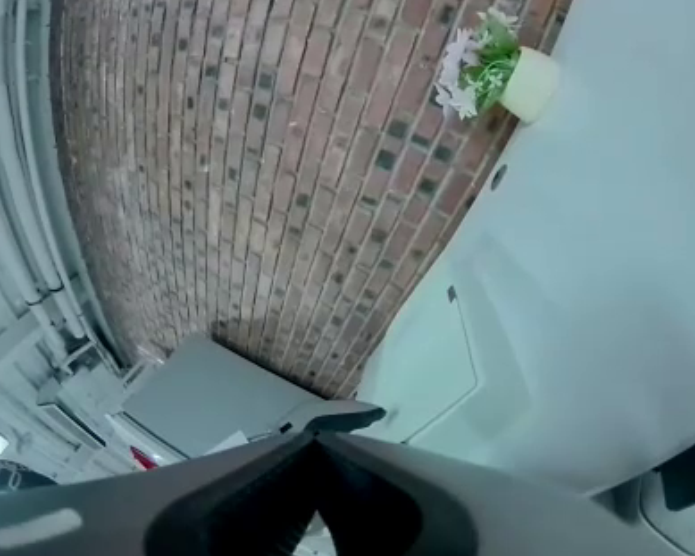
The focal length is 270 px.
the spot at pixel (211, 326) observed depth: 119.5 cm.
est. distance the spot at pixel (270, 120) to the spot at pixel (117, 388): 283.4 cm.
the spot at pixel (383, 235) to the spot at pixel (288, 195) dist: 29.1 cm.
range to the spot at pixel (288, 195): 75.2 cm.
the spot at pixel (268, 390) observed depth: 106.2 cm.
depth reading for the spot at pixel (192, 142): 72.3 cm.
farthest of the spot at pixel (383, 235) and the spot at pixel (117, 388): The spot at pixel (117, 388).
